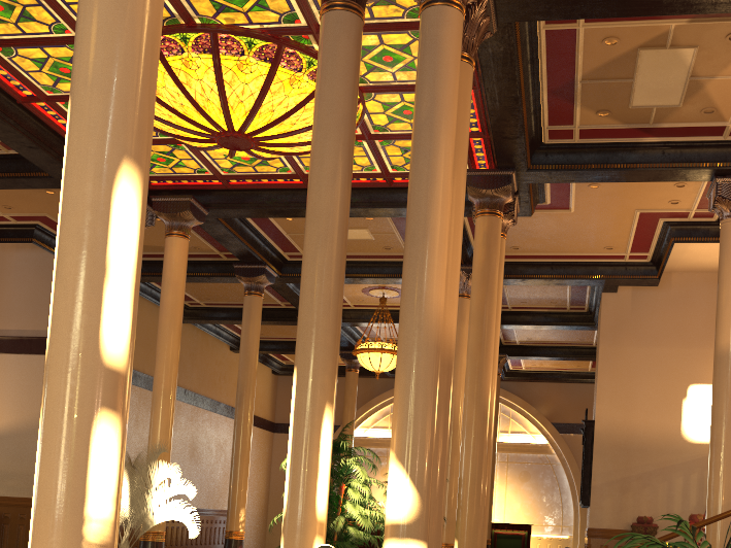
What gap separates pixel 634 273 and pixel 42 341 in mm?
10991

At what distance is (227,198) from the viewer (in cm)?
1441

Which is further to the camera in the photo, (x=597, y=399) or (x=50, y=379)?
(x=597, y=399)

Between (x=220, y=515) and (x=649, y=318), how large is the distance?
1373cm

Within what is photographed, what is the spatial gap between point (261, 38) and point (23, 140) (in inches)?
167

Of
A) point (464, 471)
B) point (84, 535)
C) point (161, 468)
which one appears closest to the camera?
point (84, 535)

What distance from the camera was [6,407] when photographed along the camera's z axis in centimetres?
1697

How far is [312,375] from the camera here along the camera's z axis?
7057 mm

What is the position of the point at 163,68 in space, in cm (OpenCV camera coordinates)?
(-215, -209, 1029)

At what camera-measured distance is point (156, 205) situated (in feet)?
46.1

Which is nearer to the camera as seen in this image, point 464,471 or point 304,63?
point 304,63

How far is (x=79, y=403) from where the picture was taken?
12.0 ft

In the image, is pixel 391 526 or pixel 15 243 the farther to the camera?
pixel 15 243

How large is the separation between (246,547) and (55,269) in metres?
24.8

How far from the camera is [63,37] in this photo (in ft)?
34.2

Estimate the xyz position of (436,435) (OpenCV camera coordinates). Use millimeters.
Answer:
(619, 1359, 7561)

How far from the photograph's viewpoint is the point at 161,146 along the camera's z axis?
514 inches

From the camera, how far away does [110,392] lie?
373 centimetres

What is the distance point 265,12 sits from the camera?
9.66m

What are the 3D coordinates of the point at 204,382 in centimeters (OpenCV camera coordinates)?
(-430, 291, 2428)

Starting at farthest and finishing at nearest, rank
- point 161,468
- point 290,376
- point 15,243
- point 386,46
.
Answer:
1. point 290,376
2. point 15,243
3. point 161,468
4. point 386,46

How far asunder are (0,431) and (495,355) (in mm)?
9820

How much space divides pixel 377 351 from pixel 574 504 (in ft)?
37.5
